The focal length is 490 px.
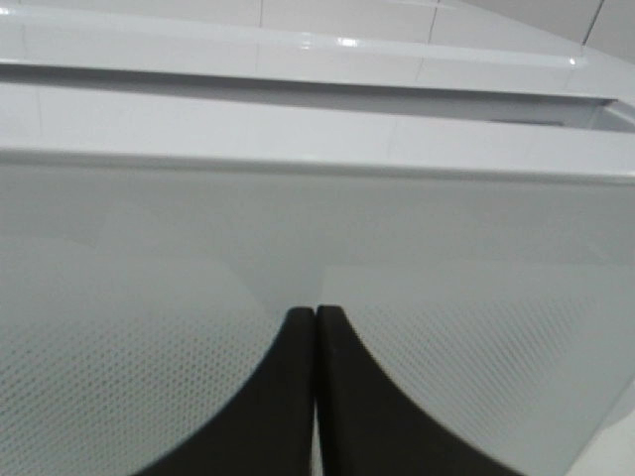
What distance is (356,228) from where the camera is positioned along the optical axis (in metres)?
0.120

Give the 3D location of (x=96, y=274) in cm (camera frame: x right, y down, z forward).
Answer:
(-5.0, 1.3, 11.3)

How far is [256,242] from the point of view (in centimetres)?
11.7

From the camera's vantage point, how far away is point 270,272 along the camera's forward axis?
121mm

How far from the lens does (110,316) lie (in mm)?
119

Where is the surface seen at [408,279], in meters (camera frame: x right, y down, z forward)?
(0.025, 0.017, 0.130)

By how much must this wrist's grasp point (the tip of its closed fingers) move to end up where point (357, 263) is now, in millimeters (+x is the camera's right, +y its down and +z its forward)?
(11, -20, 4)

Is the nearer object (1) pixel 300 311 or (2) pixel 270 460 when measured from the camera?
(2) pixel 270 460

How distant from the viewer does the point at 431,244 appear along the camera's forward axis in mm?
127

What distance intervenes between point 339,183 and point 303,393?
0.164 feet

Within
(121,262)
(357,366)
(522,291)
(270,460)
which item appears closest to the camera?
(270,460)

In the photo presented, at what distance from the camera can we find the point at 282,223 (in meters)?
0.116

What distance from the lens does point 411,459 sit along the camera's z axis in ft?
0.198

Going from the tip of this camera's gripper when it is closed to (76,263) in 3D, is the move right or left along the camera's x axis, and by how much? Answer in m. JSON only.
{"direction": "left", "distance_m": 0.054}

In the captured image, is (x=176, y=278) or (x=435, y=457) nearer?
(x=435, y=457)

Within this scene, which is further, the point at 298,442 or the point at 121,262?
the point at 121,262

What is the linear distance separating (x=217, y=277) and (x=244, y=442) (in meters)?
0.058

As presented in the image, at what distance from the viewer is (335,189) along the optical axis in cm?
11.4

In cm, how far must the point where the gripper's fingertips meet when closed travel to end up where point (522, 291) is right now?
6.3

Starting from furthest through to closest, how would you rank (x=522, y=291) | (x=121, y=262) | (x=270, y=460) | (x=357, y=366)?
(x=522, y=291)
(x=121, y=262)
(x=357, y=366)
(x=270, y=460)

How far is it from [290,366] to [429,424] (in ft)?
0.091

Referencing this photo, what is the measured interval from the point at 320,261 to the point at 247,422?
0.056m

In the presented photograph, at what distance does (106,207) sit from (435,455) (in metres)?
0.081

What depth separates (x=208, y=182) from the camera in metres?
0.108

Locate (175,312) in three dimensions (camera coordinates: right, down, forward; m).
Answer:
(-0.035, 0.024, 0.122)
